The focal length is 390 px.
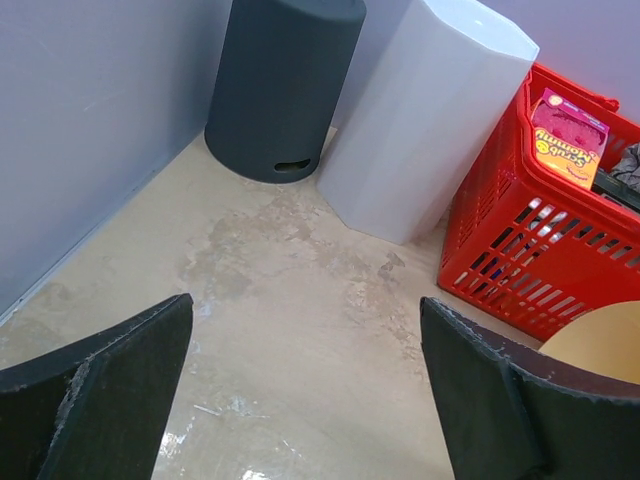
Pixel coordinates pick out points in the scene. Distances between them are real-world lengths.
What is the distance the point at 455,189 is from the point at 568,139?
15.4 cm

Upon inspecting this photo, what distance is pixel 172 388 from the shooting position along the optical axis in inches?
5.10

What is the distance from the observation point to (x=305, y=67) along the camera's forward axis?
466mm

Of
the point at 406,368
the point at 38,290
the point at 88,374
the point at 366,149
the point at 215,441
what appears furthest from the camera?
the point at 366,149

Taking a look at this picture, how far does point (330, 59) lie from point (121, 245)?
331 millimetres

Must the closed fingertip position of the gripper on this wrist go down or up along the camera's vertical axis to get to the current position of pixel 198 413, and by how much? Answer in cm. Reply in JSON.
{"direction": "down", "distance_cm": 13.7}

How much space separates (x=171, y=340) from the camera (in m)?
0.128

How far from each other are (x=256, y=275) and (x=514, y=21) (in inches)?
20.23

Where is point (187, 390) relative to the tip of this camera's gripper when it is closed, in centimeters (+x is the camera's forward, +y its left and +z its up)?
(22.8, 12.7, -11.8)

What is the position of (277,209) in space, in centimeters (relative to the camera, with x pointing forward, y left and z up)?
(55.9, 7.0, 4.8)

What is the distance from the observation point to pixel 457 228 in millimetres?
585

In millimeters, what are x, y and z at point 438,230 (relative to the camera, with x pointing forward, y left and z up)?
(648, -186, 21)

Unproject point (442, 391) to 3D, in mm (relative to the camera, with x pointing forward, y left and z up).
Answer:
(122, -37, -47)

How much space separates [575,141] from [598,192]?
85 millimetres

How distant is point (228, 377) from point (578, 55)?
645 mm

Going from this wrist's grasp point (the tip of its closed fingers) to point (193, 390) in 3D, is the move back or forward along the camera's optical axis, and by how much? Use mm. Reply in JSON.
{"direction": "forward", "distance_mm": 230}

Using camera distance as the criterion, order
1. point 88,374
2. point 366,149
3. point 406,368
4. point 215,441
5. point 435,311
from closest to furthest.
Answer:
1. point 88,374
2. point 435,311
3. point 215,441
4. point 406,368
5. point 366,149

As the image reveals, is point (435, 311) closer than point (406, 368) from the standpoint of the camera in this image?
Yes

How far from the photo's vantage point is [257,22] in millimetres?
437

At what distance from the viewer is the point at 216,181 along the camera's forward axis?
0.554 m

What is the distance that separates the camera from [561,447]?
0.063 metres

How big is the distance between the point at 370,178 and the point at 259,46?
212mm

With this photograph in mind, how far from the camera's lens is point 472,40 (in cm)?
39.6

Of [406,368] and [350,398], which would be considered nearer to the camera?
[350,398]

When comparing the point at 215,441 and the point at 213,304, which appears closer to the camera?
the point at 215,441

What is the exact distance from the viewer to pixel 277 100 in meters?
0.494

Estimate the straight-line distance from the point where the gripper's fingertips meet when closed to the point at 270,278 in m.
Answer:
0.343
